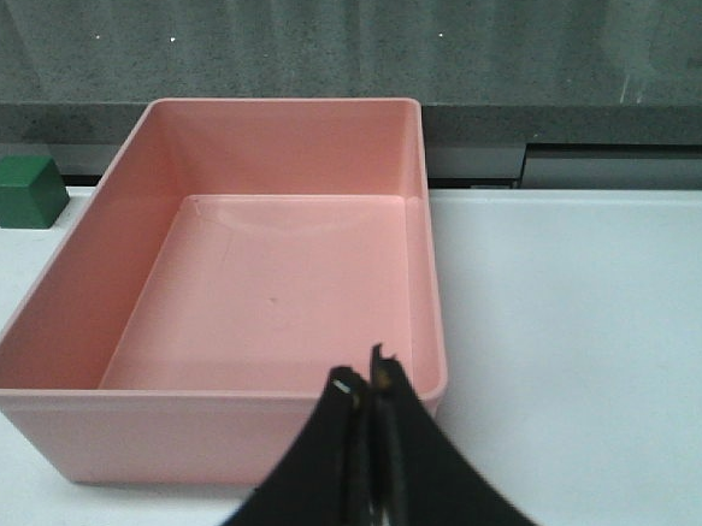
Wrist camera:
How far apart are the spot at (630, 417) and the spot at (537, 284) in real space, point to point in cm? Tell me briefly.
Around 12.8 centimeters, point to point.
Given the spot at (537, 284) and the spot at (465, 31), return the one farther from the camera. Answer in a sentence.
I'd go with the spot at (465, 31).
In terms of depth, which comes first from the camera: the spot at (248, 485) or the spot at (379, 313)? Tell me briefly.
The spot at (248, 485), I think.
